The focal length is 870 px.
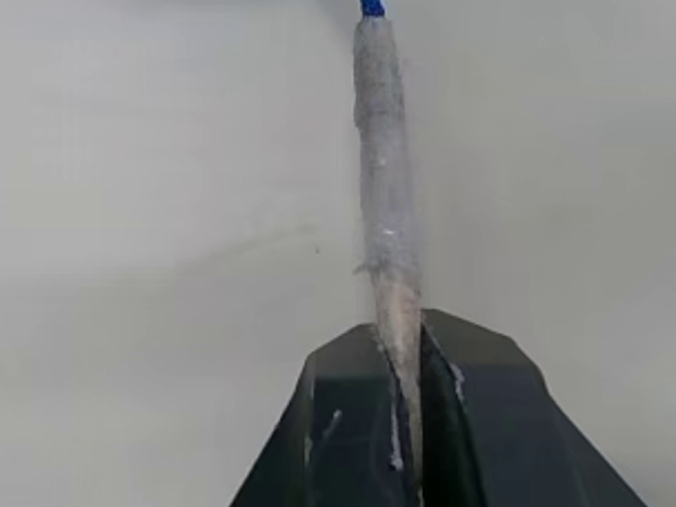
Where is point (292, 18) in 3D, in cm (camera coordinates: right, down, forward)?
(-0.7, -3.4, 12.6)

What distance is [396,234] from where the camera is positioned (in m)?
0.102

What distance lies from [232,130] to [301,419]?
0.057m

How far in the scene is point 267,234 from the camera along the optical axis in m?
0.113

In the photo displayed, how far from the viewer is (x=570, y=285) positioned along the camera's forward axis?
0.108 metres

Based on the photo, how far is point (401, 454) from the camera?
0.068 m

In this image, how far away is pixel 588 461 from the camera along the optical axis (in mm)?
71

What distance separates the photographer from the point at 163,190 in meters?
0.117

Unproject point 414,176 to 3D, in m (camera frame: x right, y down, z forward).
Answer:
(0.010, -0.010, 0.113)

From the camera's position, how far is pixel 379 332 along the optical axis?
9.1cm

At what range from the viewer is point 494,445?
69mm

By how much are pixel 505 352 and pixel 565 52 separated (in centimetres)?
5.6

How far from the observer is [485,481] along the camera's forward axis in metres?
0.066

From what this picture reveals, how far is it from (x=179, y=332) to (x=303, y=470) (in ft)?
0.151

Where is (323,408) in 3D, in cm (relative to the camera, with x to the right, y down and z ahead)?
(-0.1, 1.3, 7.2)
